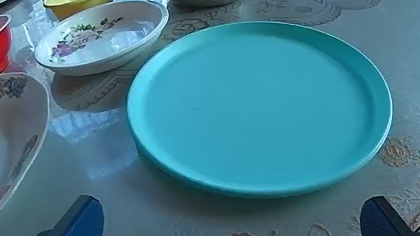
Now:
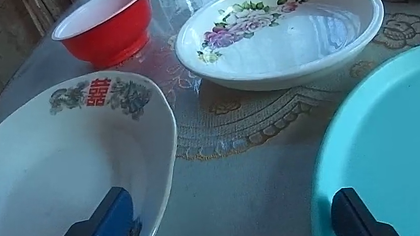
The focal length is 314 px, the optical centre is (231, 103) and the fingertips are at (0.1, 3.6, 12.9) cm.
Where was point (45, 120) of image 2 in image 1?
out of view
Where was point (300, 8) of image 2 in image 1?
[116, 25]
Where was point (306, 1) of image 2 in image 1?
[120, 20]
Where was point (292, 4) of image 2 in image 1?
[110, 23]
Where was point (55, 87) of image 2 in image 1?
out of view
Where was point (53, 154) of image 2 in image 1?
out of view
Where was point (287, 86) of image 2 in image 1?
[109, 68]
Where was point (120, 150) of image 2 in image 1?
[10, 124]
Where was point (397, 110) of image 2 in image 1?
[173, 70]
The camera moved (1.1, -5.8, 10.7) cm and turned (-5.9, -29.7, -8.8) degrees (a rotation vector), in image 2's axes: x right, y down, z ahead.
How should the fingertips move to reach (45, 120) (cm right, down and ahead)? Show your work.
Match in image 1: out of view, so can't triangulate
Estimated depth ≈ 20.7 cm
Right of the camera ≈ -14.0 cm
Down from the camera ≈ 1.3 cm
From the fingertips = (right, down, depth) - fingertips = (-14.0, 1.3, 20.7) - (0.1, 3.6, 12.9) = (-14.1, -2.3, 7.8) cm
Between the fingers? no
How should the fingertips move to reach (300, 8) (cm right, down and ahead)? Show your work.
Match in image 1: (116, 25)
Lens distortion: too large to triangulate
Estimated depth ≈ 25.8 cm
Right of the camera ≈ 6.0 cm
Down from the camera ≈ -8.2 cm
From the fingertips = (right, down, depth) - fingertips = (6.0, -8.2, 25.8) - (0.1, 3.6, 12.9) = (5.9, -11.8, 12.9) cm
Between the fingers? no
